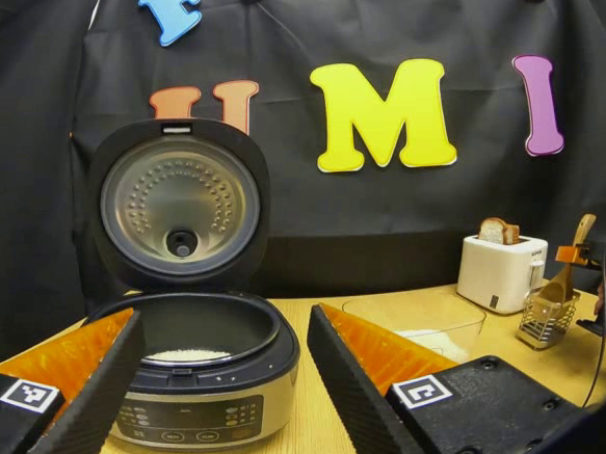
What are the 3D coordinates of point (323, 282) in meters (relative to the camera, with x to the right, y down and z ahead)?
(0.056, 0.158, 0.822)

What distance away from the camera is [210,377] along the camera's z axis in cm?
22.2

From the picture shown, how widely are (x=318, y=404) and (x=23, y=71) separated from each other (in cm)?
113.9

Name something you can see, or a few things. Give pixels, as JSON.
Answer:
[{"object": "open rice cooker", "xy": [191, 358]}]

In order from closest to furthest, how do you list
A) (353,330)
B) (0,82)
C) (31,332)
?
1. (353,330)
2. (0,82)
3. (31,332)

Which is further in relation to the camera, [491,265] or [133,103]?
[133,103]

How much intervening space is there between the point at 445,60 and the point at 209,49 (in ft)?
2.13

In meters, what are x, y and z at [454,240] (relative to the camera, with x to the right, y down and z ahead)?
(0.378, 0.051, 0.759)

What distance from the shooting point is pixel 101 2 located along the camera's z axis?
0.75m

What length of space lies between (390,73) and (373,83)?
0.05 m

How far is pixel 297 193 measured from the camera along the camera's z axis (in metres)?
0.77

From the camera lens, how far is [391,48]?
68.5 cm

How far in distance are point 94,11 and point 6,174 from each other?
0.74 m

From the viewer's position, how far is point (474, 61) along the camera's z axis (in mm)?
652

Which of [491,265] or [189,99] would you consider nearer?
[491,265]

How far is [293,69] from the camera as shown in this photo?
0.74 m

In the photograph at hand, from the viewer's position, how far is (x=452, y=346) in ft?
1.52

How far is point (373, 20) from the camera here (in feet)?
2.23
